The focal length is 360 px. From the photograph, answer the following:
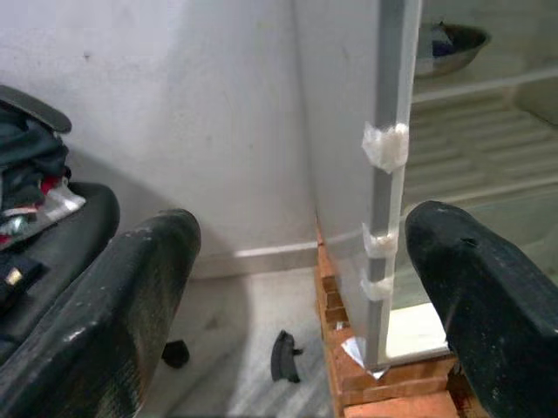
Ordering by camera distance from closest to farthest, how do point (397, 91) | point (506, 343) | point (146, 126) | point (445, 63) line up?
1. point (506, 343)
2. point (397, 91)
3. point (445, 63)
4. point (146, 126)

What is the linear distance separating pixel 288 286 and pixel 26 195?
67.7cm

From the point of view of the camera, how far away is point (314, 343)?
2.908ft

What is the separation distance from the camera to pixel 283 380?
828 millimetres

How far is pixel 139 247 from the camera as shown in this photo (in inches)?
2.74

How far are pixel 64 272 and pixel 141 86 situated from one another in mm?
400

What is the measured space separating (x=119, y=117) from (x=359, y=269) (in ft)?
2.019

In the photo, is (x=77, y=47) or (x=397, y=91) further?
(x=77, y=47)

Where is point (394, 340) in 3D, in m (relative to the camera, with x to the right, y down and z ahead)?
(0.195, 0.229, 0.605)

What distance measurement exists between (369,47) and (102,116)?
66.9 centimetres

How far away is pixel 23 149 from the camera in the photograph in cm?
58.3

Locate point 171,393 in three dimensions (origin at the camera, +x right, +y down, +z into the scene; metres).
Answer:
(-0.267, 0.445, 0.837)

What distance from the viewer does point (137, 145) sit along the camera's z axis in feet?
2.662

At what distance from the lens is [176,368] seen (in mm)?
874

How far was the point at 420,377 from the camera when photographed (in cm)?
66.6

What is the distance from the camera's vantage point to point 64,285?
561 millimetres

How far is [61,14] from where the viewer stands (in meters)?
0.642

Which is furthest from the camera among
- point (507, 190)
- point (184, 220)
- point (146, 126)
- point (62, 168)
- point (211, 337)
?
point (211, 337)

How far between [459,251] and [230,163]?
0.806 m

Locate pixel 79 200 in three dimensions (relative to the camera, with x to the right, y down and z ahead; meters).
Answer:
(-0.372, -0.014, 0.640)

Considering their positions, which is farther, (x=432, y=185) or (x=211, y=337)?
(x=211, y=337)

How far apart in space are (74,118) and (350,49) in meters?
0.676

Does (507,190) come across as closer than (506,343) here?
No
